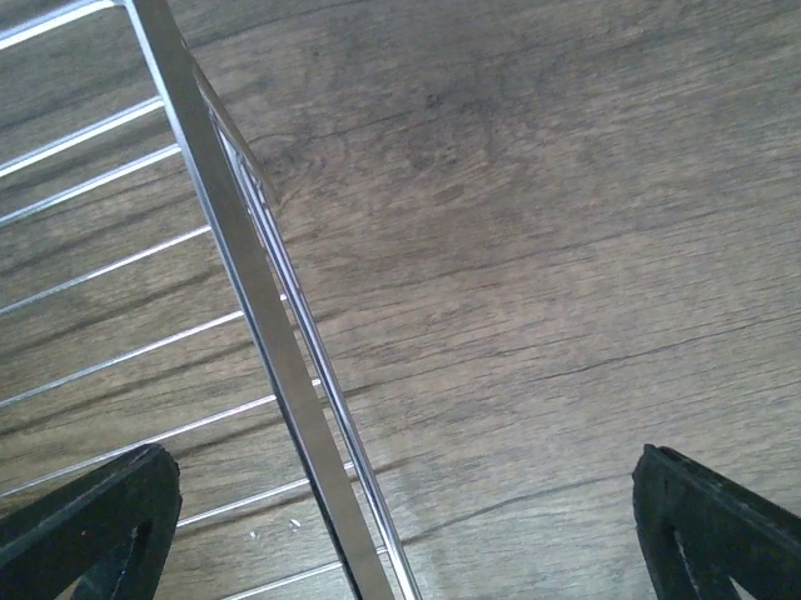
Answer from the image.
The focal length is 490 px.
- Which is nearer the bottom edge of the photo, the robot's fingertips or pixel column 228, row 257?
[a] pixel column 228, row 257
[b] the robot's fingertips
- b
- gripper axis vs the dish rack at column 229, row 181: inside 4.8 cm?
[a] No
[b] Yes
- a
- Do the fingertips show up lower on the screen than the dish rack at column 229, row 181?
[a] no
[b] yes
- b
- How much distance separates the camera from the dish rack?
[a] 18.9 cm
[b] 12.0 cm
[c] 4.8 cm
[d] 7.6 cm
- d
